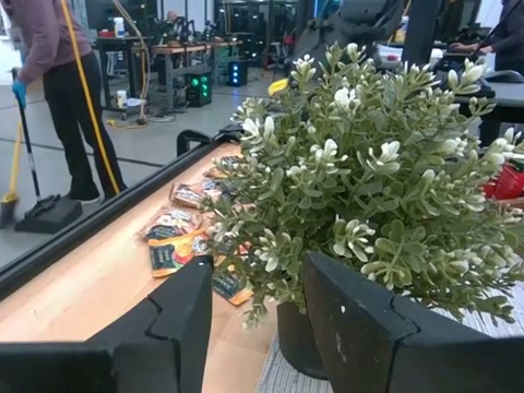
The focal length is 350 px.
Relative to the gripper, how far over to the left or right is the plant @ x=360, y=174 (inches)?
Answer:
2.1 in to the right.
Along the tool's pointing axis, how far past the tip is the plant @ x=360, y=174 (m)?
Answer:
Approx. 0.060 m.
